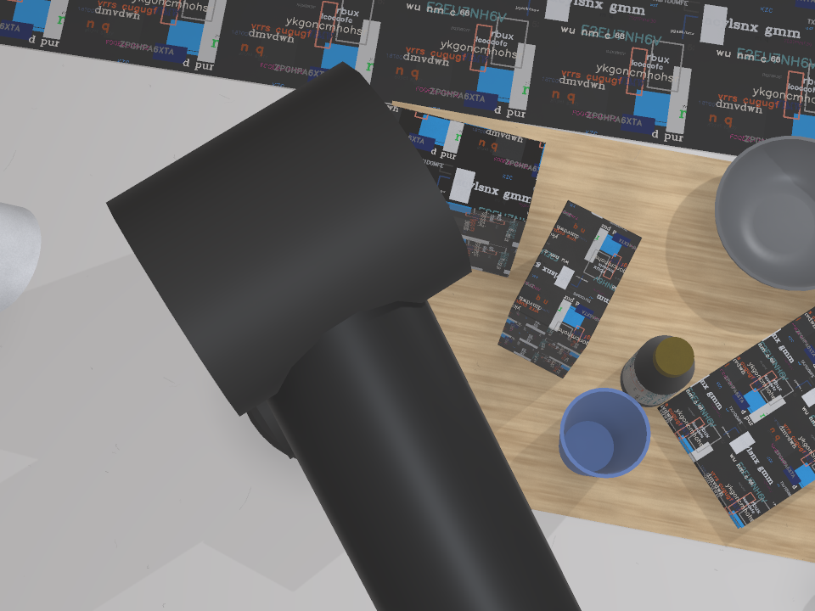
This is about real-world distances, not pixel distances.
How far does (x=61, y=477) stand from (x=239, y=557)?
0.167m

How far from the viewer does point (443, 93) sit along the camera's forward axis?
2131 millimetres

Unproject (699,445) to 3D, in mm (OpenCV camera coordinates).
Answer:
(247, 119, 1190)

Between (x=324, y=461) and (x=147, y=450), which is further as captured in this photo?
(x=147, y=450)

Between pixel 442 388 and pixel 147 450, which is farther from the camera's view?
pixel 147 450

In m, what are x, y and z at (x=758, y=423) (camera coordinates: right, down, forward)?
(0.297, 0.100, 1.194)

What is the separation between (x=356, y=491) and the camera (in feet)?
1.961

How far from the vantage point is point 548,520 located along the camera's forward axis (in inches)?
46.92

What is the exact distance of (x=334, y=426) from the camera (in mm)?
591

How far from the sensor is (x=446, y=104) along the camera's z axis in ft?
6.980

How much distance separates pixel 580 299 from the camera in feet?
3.495

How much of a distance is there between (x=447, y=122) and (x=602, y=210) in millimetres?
236

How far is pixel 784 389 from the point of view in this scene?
3.938 ft

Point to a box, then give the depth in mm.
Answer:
(568,289), 1067 mm

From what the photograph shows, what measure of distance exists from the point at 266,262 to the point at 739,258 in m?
0.742

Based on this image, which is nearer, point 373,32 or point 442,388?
point 442,388

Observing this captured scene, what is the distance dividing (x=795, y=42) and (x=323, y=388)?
1738 millimetres

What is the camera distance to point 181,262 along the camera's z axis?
1.827 ft

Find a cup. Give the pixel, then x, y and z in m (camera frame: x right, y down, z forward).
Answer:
(604, 434), at (0.167, 0.110, 1.202)
